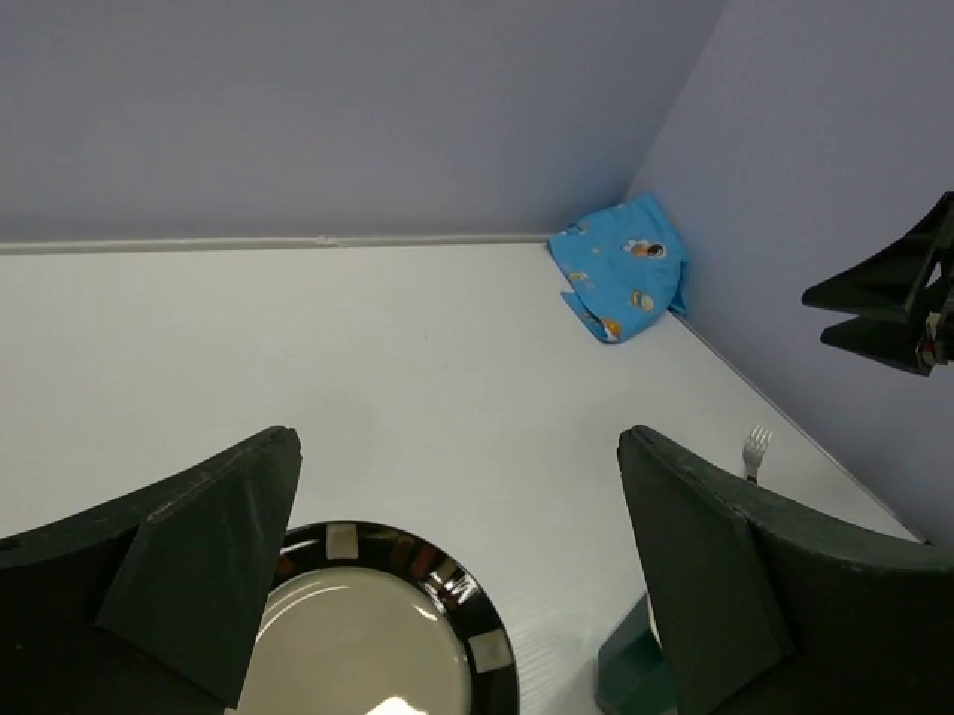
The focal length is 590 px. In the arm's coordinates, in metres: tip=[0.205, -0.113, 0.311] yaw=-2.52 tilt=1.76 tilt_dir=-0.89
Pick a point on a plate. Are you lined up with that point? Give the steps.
Plate: at (379, 642)
Spot straight below the gripper: below the image
Gap right in the image ~ 0.029 m
Gap up in the image ~ 0.083 m
Image right, in the arm's axes = (cos(yaw), sin(yaw)) = (cos(-2.52), sin(-2.52)) = (-0.813, -0.582)
Image up, in the arm's axes = (-sin(yaw), cos(yaw)) = (0.582, -0.813)
Move = gap right * image right + gap up * image up = 0.029 * (-0.813, -0.582) + 0.083 * (0.582, -0.813) = (0.025, -0.084) m
Target = tip + move = (0.205, -0.113) + (0.025, -0.084) = (0.230, -0.197) m
Length of the move = sqrt(0.025**2 + (-0.084)**2) = 0.088 m
Lined up (within 0.02 m)? 0.088 >= 0.02, so no
